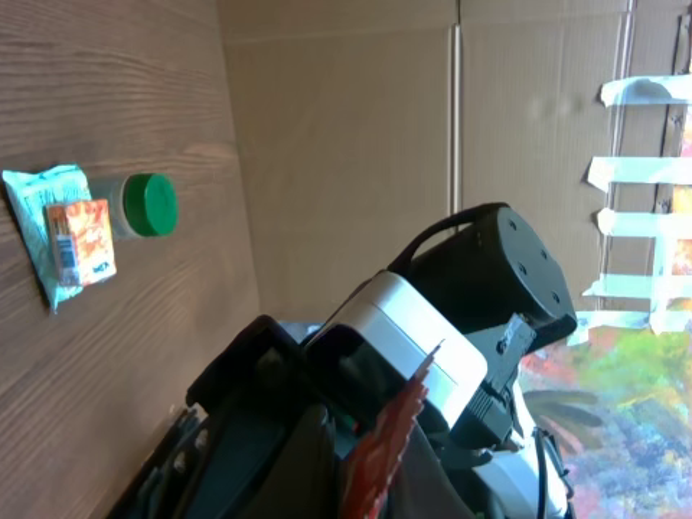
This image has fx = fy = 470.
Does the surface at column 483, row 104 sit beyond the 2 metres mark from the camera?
nope
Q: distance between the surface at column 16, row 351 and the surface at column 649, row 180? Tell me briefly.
Around 1.048 metres.
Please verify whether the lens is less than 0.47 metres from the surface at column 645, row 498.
nope
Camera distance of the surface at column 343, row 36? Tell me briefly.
Around 0.876 metres.
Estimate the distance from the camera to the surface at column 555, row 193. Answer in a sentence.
It's 0.934 metres away.
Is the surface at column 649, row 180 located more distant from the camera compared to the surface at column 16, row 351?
yep
